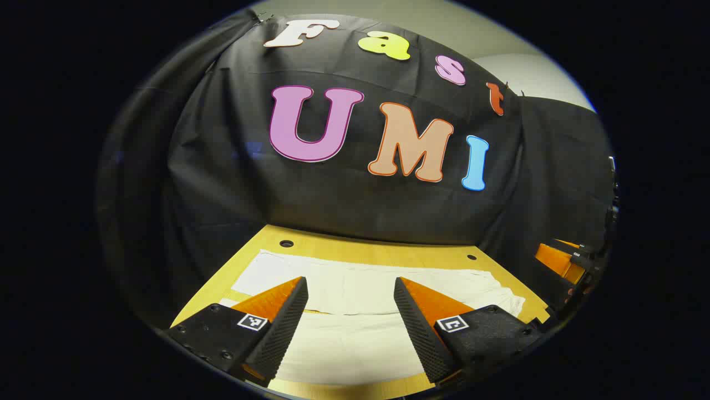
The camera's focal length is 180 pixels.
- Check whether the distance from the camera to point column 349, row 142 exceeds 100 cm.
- nope
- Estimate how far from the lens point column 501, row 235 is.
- 52.7 cm
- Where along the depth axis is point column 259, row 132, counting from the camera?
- 43.3 cm
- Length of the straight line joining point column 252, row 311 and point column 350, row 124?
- 49.0 cm
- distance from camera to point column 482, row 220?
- 56.4 cm
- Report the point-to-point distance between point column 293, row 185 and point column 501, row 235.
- 80.7 cm
